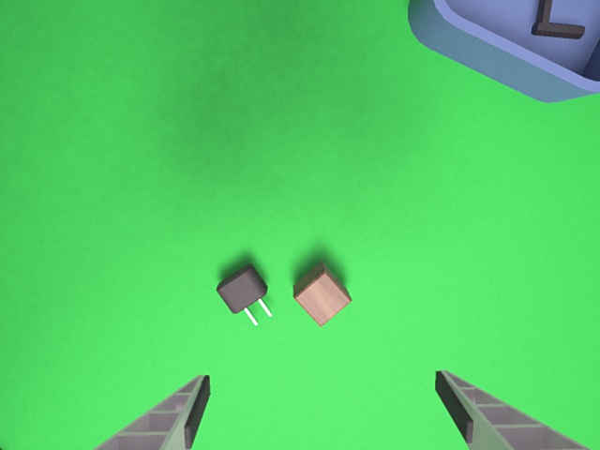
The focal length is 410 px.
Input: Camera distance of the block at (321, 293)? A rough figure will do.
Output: 0.29 m
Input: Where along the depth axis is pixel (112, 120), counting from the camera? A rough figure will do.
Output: 0.29 m
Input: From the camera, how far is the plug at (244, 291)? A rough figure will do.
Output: 0.29 m
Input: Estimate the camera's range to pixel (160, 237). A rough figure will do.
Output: 0.31 m
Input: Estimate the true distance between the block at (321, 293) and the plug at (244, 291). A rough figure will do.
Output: 0.06 m
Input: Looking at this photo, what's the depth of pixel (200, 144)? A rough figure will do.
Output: 0.30 m
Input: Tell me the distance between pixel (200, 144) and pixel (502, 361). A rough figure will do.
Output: 0.29 m
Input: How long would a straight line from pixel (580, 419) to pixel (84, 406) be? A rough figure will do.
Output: 0.41 m
